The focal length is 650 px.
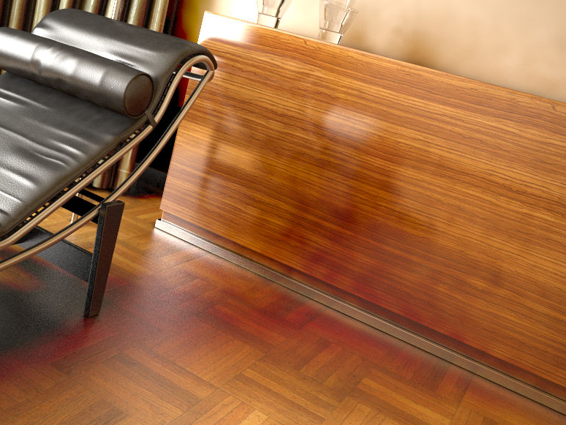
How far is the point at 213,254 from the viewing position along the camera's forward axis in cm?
254

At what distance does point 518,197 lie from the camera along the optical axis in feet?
6.60

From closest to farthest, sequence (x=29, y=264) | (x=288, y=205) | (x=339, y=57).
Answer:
1. (x=29, y=264)
2. (x=339, y=57)
3. (x=288, y=205)

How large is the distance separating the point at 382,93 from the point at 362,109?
9 cm

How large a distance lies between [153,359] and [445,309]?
98 cm

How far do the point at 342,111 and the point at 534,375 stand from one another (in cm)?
103

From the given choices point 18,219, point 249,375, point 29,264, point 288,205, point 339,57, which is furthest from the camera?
point 288,205

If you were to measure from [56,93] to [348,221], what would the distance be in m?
1.05

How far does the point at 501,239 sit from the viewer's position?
6.73 feet

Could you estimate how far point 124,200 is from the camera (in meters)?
2.88

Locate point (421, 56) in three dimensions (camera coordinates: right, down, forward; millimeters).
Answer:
(541, -608, 2506)

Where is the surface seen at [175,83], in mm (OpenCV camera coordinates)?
(-311, -372, 1826)

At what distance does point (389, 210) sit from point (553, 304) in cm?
57

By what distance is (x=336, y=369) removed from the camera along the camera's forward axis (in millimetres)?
1933

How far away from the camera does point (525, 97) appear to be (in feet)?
6.43

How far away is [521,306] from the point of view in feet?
6.74

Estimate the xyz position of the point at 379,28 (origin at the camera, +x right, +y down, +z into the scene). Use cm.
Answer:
(39, -74, 256)

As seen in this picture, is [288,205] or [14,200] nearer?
[14,200]

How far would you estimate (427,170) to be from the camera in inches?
83.4

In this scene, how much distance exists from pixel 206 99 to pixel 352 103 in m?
0.59

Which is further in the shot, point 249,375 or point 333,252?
point 333,252

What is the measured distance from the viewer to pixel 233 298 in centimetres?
220

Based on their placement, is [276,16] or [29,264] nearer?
[29,264]
